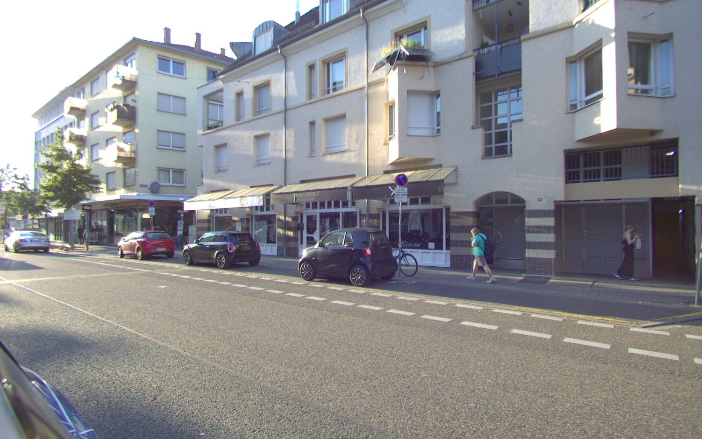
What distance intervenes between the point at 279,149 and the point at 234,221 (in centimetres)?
524

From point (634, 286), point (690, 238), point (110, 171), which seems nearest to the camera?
point (634, 286)

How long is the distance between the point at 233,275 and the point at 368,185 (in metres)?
6.66

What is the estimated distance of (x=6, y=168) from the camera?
40815 millimetres

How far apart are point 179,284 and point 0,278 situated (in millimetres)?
5702

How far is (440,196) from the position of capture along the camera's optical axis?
13131mm

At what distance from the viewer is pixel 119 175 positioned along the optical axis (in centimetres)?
3179

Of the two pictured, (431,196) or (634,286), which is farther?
(431,196)

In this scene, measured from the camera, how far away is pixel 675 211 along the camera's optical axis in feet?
53.4

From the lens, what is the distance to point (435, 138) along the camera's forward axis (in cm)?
1354

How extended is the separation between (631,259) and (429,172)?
260 inches

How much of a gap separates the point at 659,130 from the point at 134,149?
107 ft

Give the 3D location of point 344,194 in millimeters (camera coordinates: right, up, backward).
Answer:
(-21, 938, -14550)

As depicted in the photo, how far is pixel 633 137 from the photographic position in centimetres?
998

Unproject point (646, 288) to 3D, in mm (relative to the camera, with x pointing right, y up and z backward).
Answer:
(7571, -1708, -9184)

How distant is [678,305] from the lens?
7.41 meters

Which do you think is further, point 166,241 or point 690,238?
point 166,241

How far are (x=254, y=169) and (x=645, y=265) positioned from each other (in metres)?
17.3

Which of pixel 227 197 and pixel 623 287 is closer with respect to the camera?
pixel 623 287

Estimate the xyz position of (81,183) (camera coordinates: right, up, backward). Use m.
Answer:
(-19.58, 2.54, -27.05)

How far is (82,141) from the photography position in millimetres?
36955

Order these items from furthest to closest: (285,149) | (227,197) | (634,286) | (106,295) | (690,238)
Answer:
(227,197), (285,149), (690,238), (634,286), (106,295)

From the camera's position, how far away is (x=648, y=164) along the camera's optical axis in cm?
1083
